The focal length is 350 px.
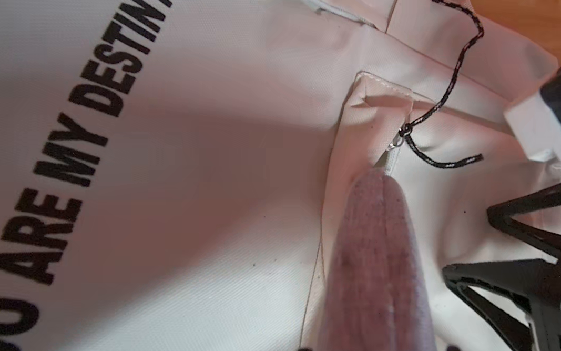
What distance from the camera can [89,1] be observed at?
0.684 ft

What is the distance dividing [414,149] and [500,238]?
97 mm

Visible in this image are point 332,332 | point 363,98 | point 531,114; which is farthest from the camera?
point 363,98

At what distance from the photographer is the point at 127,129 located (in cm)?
20.0

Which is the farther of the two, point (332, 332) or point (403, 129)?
point (403, 129)

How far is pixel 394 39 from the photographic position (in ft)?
0.706

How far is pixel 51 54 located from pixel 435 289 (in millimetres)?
241

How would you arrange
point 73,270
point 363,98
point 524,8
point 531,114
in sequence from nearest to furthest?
1. point 531,114
2. point 73,270
3. point 363,98
4. point 524,8

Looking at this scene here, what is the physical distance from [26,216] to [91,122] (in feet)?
0.149

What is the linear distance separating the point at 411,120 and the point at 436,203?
0.058 metres

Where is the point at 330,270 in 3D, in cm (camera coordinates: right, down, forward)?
(1.3, 2.2, 8.8)

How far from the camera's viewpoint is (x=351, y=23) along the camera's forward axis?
0.216 m

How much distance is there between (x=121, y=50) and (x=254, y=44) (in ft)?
0.215

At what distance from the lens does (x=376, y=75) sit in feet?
0.687

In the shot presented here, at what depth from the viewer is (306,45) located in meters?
0.216

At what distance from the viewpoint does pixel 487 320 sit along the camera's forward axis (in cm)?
18.6

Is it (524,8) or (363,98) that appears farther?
(524,8)

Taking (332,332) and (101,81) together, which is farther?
(101,81)

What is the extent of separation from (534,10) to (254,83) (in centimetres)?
29.4

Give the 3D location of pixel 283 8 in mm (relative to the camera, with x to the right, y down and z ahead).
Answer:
(4, -95, 219)

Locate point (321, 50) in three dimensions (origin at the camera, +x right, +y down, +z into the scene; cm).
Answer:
(2.6, -7.2, 21.6)

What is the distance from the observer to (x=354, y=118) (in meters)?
0.207

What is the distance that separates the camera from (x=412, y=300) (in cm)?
7.4
